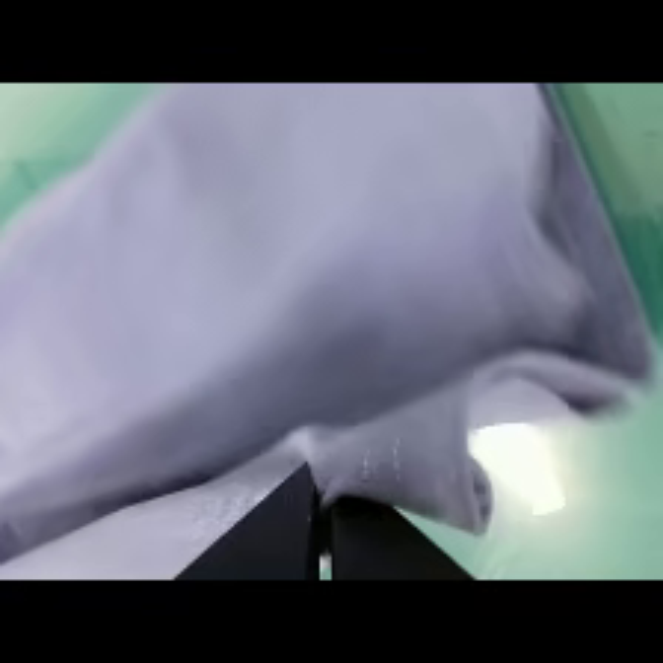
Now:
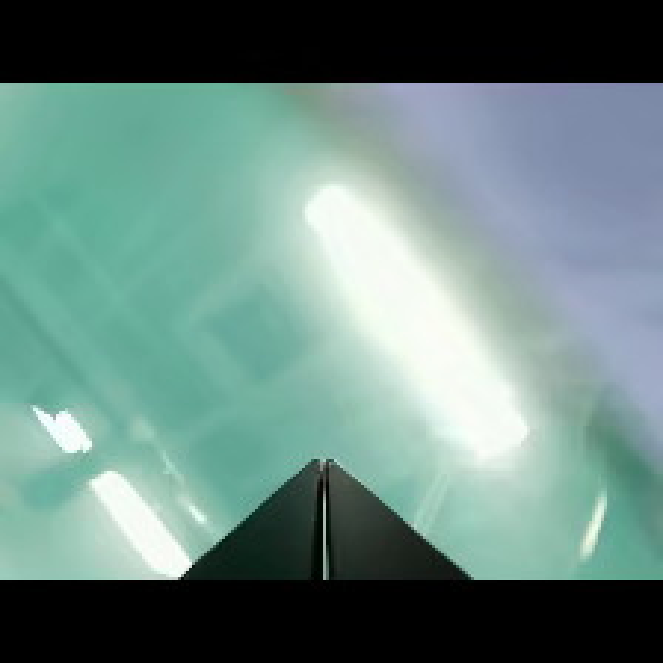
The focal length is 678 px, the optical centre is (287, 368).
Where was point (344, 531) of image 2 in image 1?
on the gripper
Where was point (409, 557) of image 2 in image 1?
on the gripper
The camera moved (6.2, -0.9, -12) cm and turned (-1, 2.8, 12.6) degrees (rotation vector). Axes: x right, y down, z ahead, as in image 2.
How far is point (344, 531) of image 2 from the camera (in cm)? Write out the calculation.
Match in image 1: it moves with the camera, so can't triangulate
Depth by eye: about 15.0 cm
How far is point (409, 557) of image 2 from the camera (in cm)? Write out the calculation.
Match in image 1: it moves with the camera, so can't triangulate
Depth by eye: about 13.4 cm
